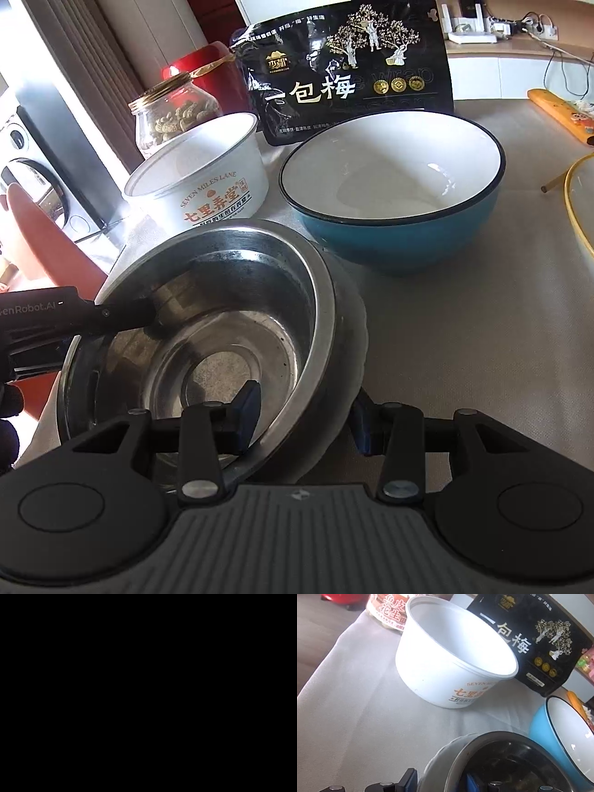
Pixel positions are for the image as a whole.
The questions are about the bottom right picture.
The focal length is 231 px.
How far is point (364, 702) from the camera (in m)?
0.219
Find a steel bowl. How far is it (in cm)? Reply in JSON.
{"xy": [504, 761], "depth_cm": 20.3}
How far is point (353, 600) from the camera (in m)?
1.003
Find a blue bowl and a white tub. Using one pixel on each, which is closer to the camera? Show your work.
Blue bowl: pixel (571, 742), depth ≈ 31.2 cm
White tub: pixel (452, 665), depth ≈ 20.7 cm
Depths: 20.7 < 31.2
Closer: white tub
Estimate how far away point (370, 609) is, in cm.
30.9
